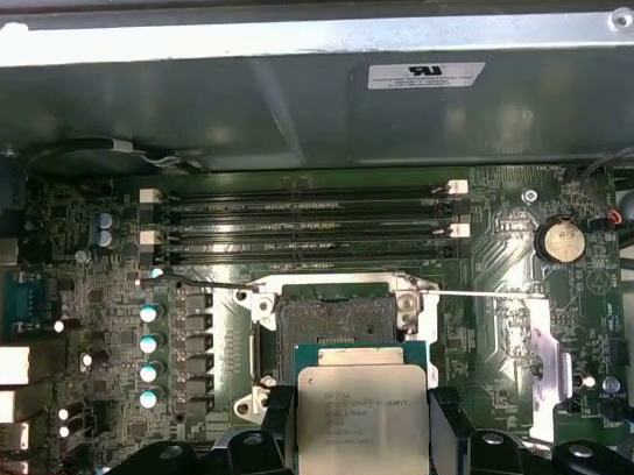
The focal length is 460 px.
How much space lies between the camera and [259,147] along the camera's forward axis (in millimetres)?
197

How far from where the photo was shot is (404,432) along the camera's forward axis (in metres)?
0.150

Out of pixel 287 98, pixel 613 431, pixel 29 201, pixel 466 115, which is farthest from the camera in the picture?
pixel 29 201

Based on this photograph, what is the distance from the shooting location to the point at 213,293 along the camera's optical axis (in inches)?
9.25

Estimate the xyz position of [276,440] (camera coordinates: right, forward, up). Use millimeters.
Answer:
(-10, 121, -53)

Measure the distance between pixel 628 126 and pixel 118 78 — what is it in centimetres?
17.9

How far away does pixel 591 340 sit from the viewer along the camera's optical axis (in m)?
0.224

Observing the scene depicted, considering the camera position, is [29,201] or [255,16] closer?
[255,16]

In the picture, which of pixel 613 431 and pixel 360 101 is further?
pixel 613 431

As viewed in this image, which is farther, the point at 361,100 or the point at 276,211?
the point at 276,211

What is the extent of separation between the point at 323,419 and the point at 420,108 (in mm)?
108

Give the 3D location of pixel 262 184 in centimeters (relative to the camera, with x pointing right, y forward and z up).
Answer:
(-2.7, 23.7, 2.7)

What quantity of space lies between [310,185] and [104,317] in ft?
0.407

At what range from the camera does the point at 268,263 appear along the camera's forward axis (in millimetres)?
234

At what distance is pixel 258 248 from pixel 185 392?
78 millimetres

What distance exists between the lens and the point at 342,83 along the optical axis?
128 millimetres

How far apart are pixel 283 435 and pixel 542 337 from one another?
11.5 cm

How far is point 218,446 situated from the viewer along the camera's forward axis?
115 mm

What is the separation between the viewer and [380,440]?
15.0 cm

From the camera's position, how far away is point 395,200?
230 mm

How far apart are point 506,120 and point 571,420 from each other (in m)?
0.156

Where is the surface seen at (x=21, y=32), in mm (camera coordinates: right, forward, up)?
(-57, 89, 40)

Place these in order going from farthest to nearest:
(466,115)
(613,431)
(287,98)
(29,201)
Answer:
(29,201) > (613,431) > (466,115) > (287,98)
